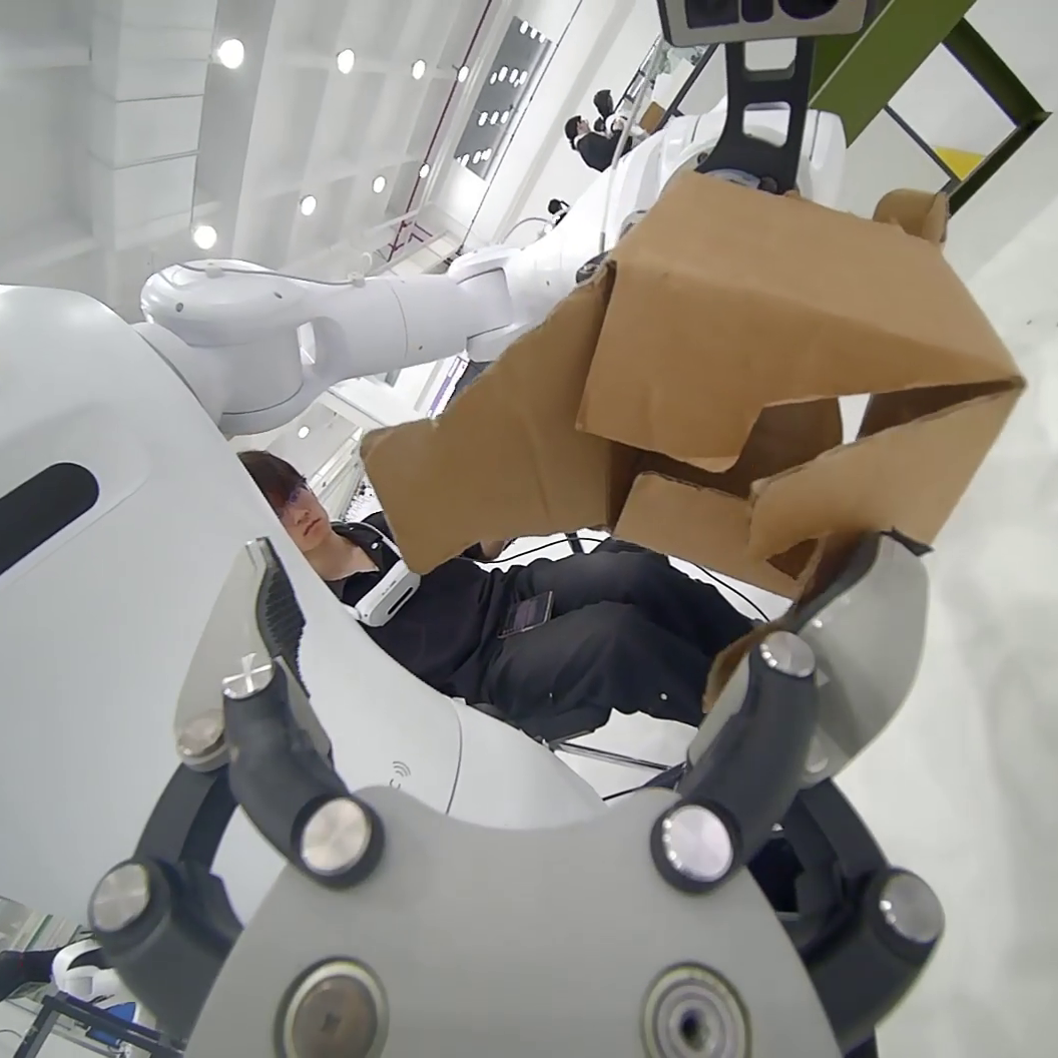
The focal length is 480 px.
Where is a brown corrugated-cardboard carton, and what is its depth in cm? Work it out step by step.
Location: (669, 409)
Edges: (489, 368), (1013, 404)
Size in pixels = sqrt((1013 - 489)^2 + (404 - 368)^2) = 525 px
Real size ≈ 10.0 cm
Depth = focal length * real size / size in pixels = 480 * 10.0 / 525 = 9.1 cm
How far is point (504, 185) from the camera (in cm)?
610.4
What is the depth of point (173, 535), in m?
0.243
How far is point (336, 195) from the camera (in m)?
5.430
